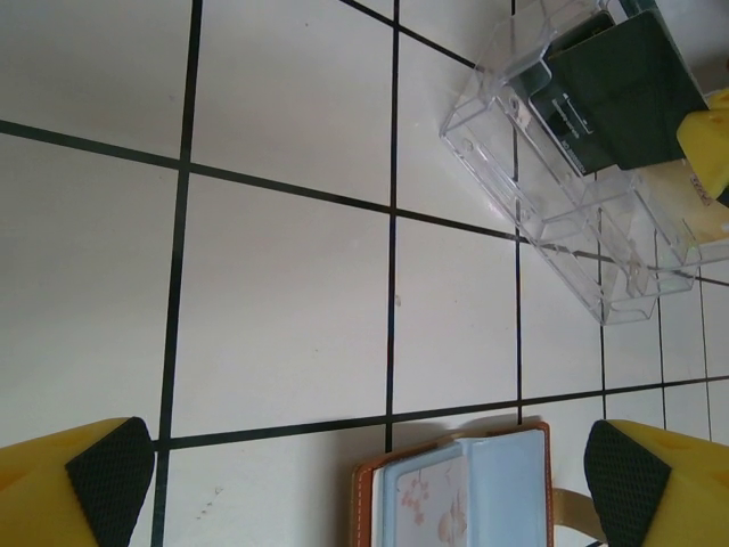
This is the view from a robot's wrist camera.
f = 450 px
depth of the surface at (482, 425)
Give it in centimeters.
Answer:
approx. 25.0 cm
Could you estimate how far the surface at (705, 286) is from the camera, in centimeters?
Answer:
approx. 45.8 cm
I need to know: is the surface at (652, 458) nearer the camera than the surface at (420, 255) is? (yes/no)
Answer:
yes
